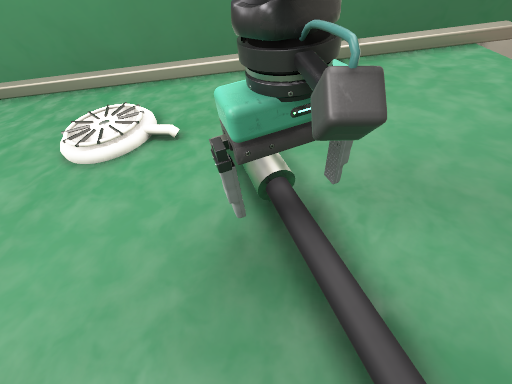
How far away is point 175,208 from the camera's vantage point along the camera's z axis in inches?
12.80

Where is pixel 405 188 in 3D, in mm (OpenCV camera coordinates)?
(202, -5, 306)

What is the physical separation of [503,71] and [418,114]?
11.01 inches

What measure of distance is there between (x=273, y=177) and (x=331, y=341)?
6.99 inches

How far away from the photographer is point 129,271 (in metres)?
0.27

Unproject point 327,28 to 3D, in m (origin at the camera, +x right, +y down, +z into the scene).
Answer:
(0.030, -0.069, 0.096)

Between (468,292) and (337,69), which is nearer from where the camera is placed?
(337,69)

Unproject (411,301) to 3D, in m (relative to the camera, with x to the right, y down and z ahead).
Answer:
(0.148, 0.104, 0.215)

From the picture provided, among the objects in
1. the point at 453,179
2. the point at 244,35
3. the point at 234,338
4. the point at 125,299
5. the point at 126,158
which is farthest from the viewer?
the point at 126,158

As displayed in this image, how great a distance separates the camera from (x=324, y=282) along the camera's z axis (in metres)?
0.20

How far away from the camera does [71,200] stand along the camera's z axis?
1.179ft

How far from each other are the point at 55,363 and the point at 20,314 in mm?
81

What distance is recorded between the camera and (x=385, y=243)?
0.26 metres

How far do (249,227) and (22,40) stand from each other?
998mm

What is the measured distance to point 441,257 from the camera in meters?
0.24

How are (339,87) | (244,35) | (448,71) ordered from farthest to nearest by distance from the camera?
(448,71) > (244,35) > (339,87)

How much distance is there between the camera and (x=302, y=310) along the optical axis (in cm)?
21.9

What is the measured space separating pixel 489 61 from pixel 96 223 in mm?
881

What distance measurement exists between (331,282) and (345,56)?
2.143ft

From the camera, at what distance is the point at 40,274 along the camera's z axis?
0.28 m

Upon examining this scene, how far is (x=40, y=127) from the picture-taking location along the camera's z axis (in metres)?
0.55

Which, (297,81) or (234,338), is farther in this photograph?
(234,338)

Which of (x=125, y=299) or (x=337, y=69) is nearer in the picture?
(x=337, y=69)
